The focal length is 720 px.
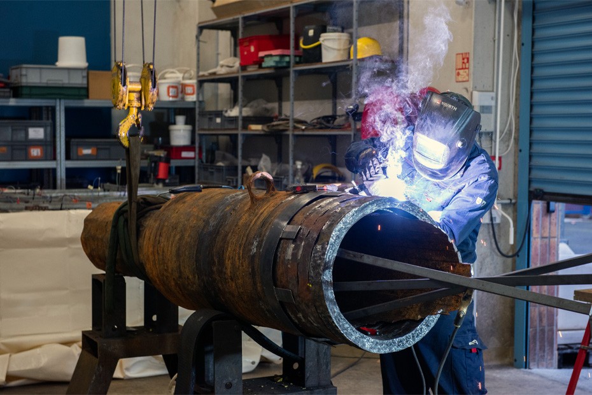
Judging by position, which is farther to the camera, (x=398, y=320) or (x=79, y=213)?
(x=79, y=213)

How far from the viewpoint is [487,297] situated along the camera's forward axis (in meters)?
4.99

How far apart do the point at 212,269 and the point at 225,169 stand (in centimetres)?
524

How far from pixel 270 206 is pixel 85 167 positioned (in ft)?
21.0

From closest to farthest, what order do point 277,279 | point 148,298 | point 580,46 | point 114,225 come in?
point 277,279, point 114,225, point 148,298, point 580,46

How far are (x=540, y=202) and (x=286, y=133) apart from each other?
2.29 meters

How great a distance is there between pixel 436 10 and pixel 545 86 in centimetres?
91

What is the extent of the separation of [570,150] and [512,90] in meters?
0.58

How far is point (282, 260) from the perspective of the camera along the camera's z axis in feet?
5.63

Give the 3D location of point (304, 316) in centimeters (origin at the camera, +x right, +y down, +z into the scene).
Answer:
(2, 28, 169)

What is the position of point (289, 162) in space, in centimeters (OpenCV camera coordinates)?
(-5, -30, 613)

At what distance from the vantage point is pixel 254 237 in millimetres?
1840

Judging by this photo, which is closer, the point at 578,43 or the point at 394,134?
the point at 394,134

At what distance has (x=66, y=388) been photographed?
4.48m

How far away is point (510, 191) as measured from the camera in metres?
4.98

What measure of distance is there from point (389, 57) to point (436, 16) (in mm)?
599

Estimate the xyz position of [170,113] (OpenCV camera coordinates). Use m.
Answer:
(-1.54, -1.03, 8.84)

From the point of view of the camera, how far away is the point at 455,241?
276cm

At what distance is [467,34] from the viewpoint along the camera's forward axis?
188 inches

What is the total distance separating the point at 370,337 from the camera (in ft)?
5.65

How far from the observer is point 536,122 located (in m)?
4.87

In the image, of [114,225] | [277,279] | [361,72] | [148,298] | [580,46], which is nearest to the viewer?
[277,279]

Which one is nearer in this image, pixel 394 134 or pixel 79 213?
pixel 394 134
